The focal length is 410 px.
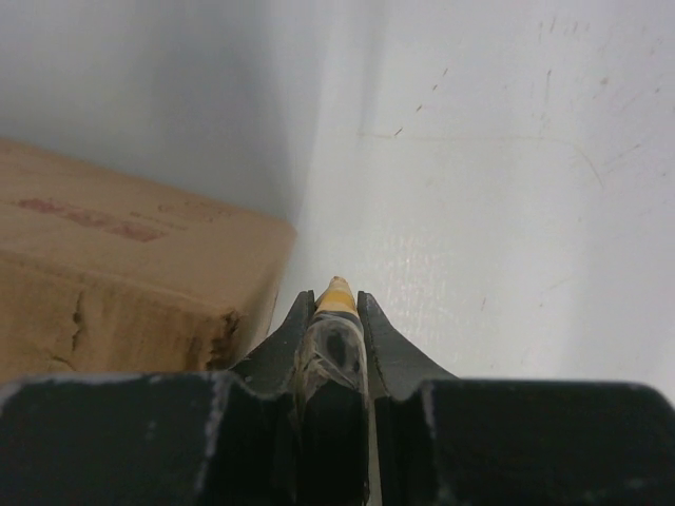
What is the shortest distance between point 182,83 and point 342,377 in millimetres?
232

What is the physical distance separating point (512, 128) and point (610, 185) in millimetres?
79

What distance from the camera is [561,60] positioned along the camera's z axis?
257 mm

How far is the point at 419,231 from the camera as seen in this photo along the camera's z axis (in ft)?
0.886

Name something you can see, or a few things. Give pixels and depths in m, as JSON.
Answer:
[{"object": "yellow utility knife", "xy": [338, 306], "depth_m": 0.123}]

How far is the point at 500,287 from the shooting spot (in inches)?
11.04

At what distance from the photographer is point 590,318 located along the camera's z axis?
0.288 m

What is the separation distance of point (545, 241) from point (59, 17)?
1.092ft

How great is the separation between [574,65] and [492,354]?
19.7cm

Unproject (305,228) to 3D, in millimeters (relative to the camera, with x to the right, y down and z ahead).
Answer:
(-22, -17, 266)

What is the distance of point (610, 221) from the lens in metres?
0.277

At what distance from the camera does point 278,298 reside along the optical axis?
273mm

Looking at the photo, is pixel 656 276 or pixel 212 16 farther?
pixel 656 276

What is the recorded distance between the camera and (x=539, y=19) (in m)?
0.252

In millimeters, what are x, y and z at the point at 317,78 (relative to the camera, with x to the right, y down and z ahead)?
(-13, -108, 251)

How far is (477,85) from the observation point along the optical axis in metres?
0.257
